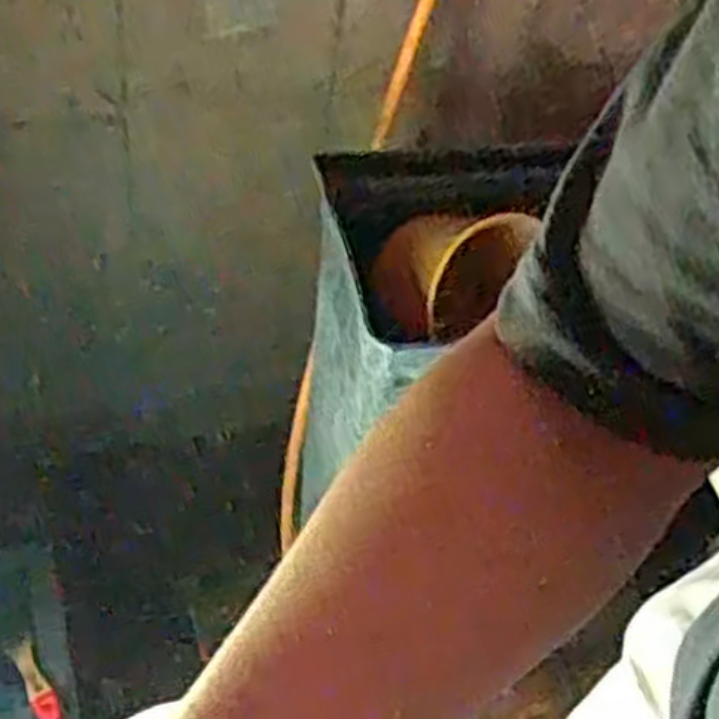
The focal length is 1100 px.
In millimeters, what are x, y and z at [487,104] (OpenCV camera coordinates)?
(124, -249, 1105)

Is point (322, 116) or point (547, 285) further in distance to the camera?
point (322, 116)

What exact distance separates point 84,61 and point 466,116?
0.370 meters

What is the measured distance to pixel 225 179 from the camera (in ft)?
3.790

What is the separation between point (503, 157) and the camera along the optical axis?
100.9 cm

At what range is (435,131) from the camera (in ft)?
3.551

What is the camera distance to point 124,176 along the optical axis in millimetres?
1099

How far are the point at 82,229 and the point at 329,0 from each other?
0.348m

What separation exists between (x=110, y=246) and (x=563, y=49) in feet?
1.648

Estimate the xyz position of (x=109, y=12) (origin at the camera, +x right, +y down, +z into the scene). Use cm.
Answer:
(-21.8, -30.0, 96.2)

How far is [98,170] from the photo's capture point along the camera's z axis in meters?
1.079

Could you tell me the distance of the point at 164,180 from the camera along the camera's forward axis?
112.5 centimetres

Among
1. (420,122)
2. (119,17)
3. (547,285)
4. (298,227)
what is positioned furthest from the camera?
(298,227)

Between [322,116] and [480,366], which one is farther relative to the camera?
[322,116]

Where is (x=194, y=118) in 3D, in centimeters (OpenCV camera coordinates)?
(-15.9, -23.1, 106.3)

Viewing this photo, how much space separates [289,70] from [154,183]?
7.21 inches

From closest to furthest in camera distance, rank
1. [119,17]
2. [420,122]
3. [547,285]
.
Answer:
1. [547,285]
2. [119,17]
3. [420,122]

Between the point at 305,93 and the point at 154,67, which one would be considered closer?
the point at 154,67

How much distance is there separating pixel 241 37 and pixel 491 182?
0.257 m

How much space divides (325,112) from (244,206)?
139mm

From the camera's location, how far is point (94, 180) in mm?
1089

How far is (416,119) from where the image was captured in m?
1.061

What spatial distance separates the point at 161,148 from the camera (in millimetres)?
1082
